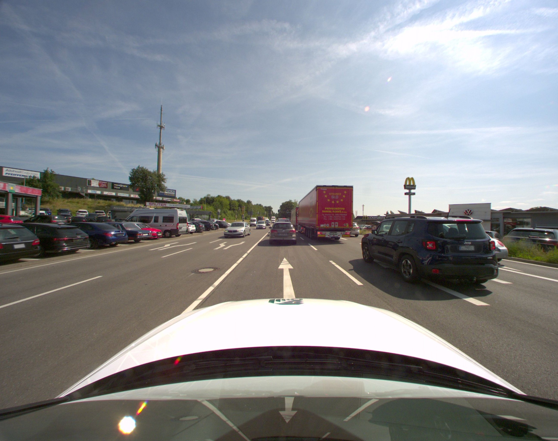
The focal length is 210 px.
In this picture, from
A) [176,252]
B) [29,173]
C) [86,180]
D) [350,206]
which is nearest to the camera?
[176,252]

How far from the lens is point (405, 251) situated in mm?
5155

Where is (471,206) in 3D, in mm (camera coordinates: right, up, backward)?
(26516, 1779, -29328)

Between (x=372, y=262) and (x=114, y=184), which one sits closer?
(x=372, y=262)

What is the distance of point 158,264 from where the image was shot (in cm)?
749

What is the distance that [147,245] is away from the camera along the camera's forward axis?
44.8 ft

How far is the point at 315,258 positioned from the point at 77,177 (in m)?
86.8

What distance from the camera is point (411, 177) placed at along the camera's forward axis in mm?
53075

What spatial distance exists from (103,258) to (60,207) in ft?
211

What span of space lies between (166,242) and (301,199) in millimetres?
14394

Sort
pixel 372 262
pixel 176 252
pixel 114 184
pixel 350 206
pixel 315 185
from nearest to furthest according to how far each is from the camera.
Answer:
pixel 372 262, pixel 176 252, pixel 315 185, pixel 350 206, pixel 114 184

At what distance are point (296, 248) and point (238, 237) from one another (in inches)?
366

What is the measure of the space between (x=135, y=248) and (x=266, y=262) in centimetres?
931

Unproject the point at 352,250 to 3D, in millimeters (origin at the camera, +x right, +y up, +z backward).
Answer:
(3439, -1553, -10390)

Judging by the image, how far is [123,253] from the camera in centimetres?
1013

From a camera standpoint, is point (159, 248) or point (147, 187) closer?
point (159, 248)

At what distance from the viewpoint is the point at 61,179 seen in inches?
2394

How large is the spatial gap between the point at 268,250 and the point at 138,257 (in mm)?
5703

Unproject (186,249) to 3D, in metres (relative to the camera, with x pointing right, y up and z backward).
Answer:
(-5.15, -1.62, -11.13)

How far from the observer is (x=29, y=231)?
27.1ft

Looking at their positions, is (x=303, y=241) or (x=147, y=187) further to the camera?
(x=147, y=187)

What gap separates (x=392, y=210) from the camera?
43296mm

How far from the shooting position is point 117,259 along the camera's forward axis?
8484 millimetres
